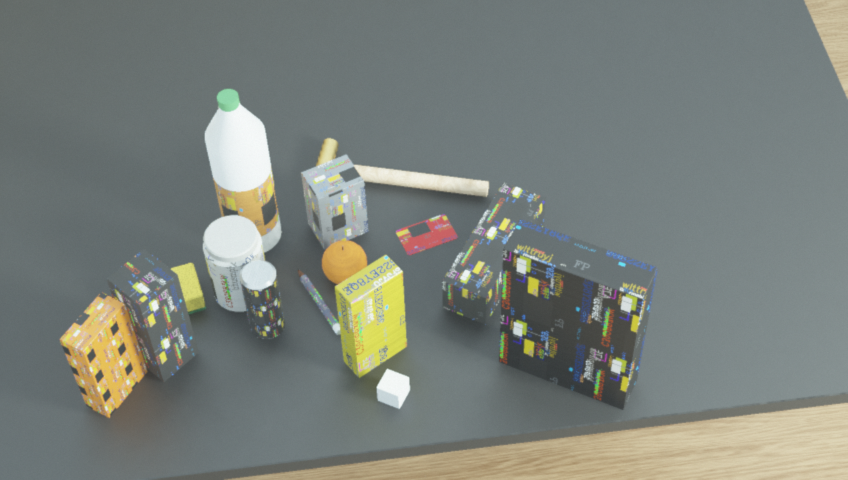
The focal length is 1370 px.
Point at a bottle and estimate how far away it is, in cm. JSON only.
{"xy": [243, 167], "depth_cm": 200.4}
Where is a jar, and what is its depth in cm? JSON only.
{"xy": [230, 257], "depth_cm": 199.1}
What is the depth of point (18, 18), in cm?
251.6
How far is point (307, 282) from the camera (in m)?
2.11
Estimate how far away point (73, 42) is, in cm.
247.3
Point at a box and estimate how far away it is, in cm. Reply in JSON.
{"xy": [335, 201], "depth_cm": 209.3}
